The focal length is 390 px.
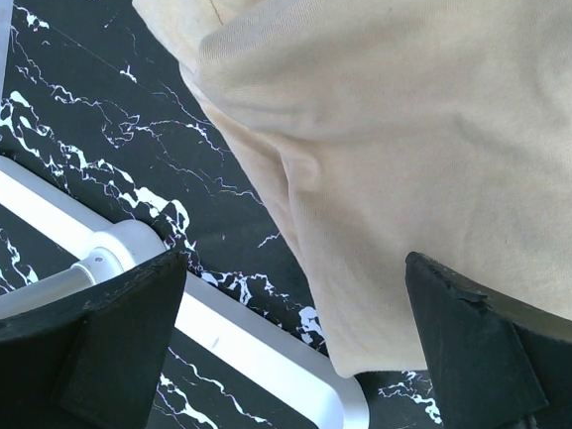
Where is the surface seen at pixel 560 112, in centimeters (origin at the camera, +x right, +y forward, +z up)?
(9.4, 12.7, 3.5)

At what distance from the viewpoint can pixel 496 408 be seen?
81mm

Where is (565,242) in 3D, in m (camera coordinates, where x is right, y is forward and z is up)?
(0.099, 0.131, -0.010)

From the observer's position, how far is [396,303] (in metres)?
0.163

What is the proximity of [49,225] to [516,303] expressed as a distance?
309 millimetres

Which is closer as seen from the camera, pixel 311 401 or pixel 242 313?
pixel 311 401

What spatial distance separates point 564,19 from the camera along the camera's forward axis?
0.122 metres

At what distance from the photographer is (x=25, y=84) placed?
0.310m

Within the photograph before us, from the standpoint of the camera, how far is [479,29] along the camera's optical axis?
0.130 metres

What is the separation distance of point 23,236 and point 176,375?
0.196 m

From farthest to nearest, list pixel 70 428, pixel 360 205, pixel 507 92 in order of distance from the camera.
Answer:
pixel 360 205, pixel 507 92, pixel 70 428

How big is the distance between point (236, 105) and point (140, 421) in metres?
0.110

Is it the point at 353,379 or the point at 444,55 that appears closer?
the point at 444,55

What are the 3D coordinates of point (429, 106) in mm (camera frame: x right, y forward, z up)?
(54, 142, 40)

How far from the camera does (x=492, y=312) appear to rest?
0.282 feet

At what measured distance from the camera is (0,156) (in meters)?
0.338

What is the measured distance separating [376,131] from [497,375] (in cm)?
9.7

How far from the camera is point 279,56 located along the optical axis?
13.7cm

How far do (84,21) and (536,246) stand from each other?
11.77 inches

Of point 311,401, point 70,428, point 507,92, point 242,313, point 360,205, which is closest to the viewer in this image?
point 70,428

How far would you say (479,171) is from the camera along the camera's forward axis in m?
0.141

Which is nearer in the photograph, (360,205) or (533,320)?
(533,320)

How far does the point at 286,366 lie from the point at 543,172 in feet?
0.514
